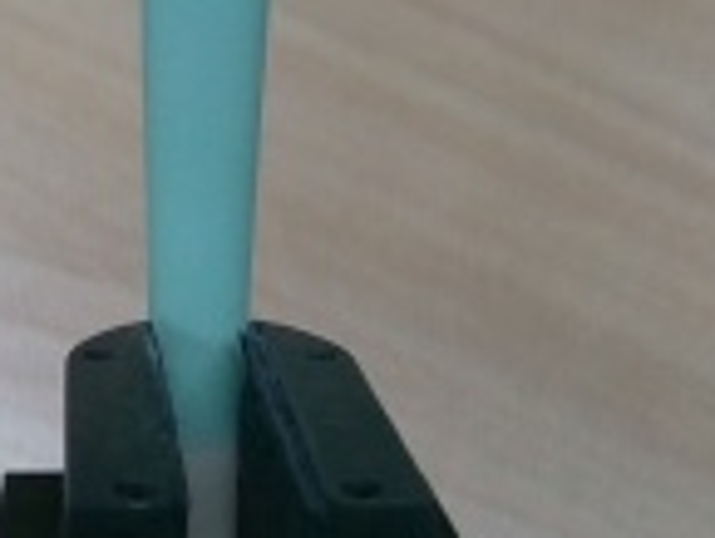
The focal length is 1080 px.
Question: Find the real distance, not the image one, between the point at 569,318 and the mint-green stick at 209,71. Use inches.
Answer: ~5.6 inches

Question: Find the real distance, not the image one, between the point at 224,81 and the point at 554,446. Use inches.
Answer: ~5.3 inches

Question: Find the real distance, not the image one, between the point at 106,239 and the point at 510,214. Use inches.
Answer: ~3.1 inches

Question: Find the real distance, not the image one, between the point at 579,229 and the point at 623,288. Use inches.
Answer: ~0.6 inches

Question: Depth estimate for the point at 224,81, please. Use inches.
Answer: Maybe 3.4 inches.

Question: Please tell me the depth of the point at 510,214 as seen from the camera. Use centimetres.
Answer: I'd say 22.3 centimetres.

